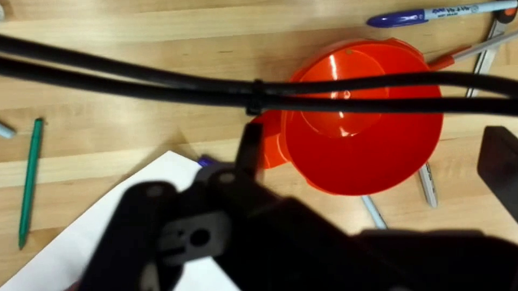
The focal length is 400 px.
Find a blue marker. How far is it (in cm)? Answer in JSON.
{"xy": [444, 12], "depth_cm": 38.0}
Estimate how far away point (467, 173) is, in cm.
46.1
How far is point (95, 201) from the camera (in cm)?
40.4
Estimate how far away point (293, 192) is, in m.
0.435
